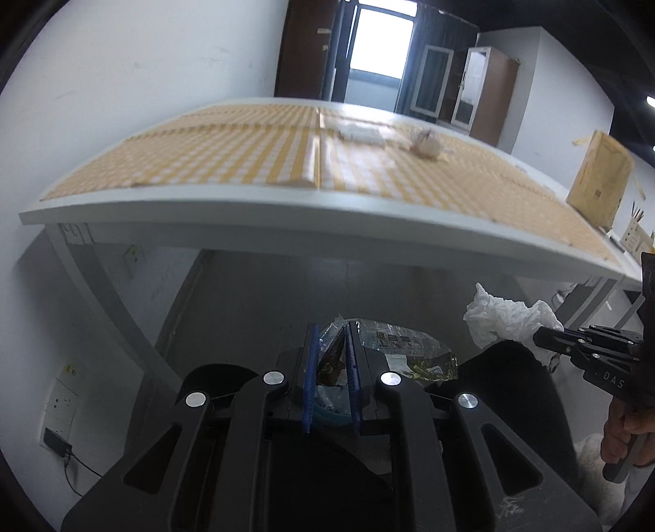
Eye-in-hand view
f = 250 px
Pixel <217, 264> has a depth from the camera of 46 inches.
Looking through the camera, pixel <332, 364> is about 5 inches away.
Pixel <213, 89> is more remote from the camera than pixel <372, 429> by 29 inches.
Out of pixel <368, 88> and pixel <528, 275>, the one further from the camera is pixel <368, 88>.
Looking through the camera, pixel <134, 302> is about 23 inches away.
